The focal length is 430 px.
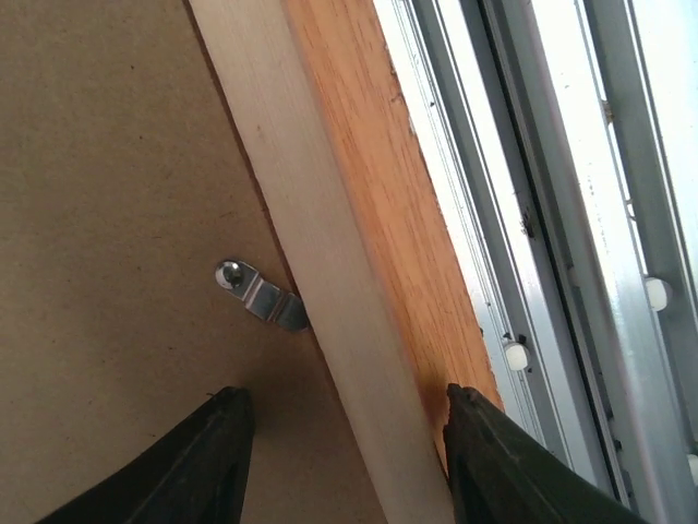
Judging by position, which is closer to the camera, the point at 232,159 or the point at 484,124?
the point at 232,159

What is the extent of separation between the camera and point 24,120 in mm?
89

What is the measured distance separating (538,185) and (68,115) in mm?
111

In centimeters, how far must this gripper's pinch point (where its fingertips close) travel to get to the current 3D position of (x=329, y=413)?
0.5

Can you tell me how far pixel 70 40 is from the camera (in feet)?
0.280

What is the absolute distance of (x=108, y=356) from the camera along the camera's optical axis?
99 mm

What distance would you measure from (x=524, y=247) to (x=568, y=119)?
3.6 centimetres

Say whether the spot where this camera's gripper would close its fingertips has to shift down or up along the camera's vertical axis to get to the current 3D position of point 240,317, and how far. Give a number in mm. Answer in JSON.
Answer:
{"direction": "up", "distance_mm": 21}

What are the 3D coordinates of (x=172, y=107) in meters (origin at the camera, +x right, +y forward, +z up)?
(-0.035, 0.086, 0.031)

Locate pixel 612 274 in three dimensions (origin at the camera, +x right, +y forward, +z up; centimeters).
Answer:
(6.1, 9.7, -0.4)

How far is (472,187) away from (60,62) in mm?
99

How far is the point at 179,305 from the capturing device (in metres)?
0.096

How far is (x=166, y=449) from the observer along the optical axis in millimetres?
65

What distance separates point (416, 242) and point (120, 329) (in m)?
0.071

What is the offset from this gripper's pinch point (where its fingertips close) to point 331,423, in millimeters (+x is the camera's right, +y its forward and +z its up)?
(-4, 2, -4)

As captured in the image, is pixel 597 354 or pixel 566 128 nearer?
pixel 566 128

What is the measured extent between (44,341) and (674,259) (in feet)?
0.487

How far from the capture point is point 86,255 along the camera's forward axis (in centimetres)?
9.4

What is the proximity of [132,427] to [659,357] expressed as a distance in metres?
0.127

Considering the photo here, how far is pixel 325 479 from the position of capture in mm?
101

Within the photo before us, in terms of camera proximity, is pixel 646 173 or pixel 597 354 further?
pixel 597 354

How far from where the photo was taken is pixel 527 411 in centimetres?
12.9

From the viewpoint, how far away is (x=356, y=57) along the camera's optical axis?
9.0cm

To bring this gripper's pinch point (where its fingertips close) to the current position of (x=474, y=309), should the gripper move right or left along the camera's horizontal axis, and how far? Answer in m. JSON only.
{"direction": "right", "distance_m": 0.036}

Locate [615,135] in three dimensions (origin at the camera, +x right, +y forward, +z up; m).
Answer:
(0.062, 0.098, 0.028)
